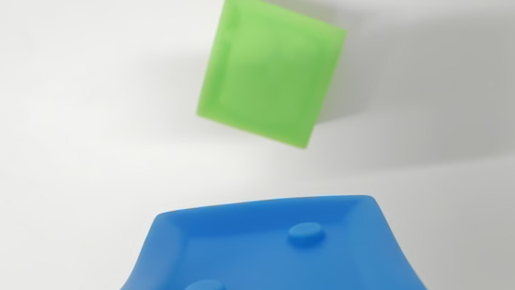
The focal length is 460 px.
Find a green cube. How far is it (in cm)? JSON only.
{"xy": [274, 56], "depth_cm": 20.3}
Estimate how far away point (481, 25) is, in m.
0.247
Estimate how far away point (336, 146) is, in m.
0.266
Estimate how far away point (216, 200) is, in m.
0.276
